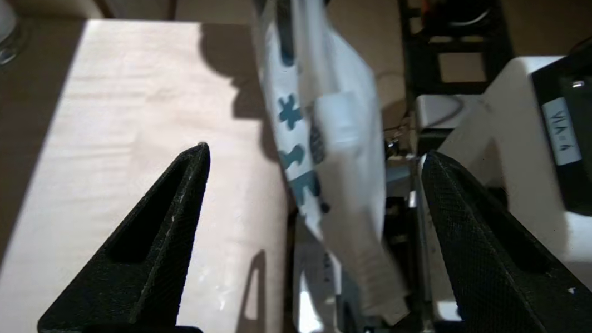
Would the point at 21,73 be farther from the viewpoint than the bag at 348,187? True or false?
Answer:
true
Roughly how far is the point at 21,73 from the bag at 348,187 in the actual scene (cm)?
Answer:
about 35.2cm
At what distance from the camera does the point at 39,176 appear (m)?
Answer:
about 0.288m
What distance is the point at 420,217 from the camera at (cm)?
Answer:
about 43.6cm
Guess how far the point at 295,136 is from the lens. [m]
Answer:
about 0.149m
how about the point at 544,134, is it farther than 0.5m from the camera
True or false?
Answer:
false
